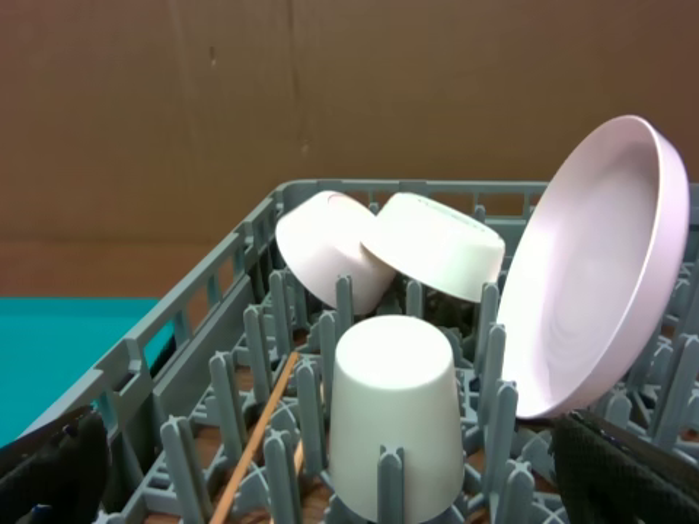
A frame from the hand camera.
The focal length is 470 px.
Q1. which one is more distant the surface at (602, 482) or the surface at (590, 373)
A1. The surface at (590, 373)

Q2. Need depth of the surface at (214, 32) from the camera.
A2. Approx. 53.8 centimeters

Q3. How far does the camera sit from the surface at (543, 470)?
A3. Approx. 28.2 centimeters

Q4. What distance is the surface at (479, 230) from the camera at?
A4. Approx. 36.3 centimeters

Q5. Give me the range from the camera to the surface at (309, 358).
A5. Approx. 38.2 centimeters

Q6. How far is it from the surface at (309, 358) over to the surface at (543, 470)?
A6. Approx. 18.3 centimeters

